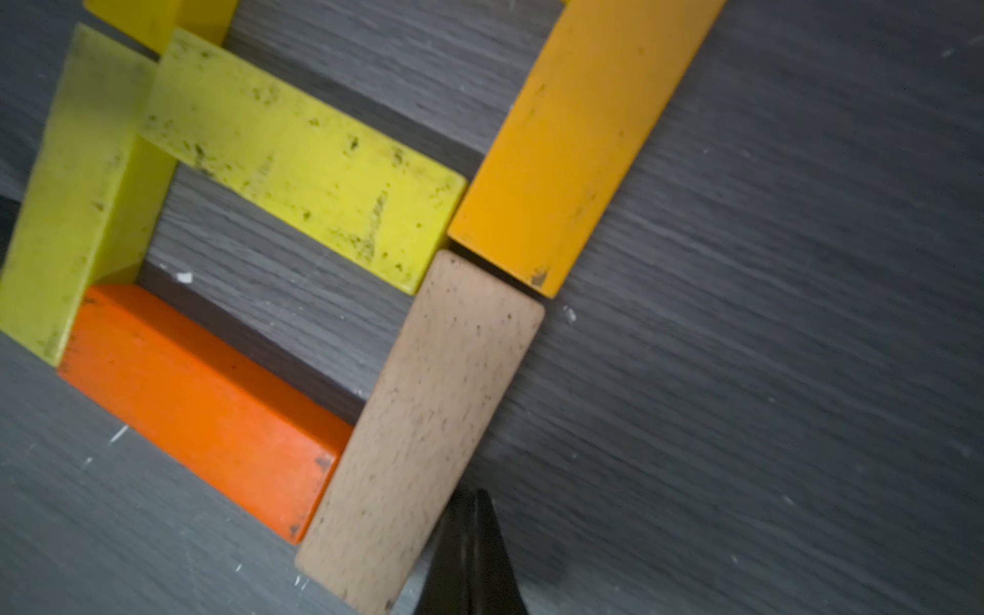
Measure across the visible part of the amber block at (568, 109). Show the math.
Actual size ~ 2.9 cm
Opposite edges: (525, 84), (640, 151)
Apparent size = sqrt((640 - 525)**2 + (151 - 84)**2) = 133 px
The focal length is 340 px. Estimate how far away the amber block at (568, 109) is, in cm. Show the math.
Depth = focal length * actual size / apparent size = 340 * 2.9 / 133 = 7.4 cm
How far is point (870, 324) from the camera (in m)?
0.080
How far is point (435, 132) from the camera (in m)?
0.096
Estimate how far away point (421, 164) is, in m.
0.082
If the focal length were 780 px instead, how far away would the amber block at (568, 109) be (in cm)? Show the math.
Depth = focal length * actual size / apparent size = 780 * 2.9 / 133 = 17.0 cm
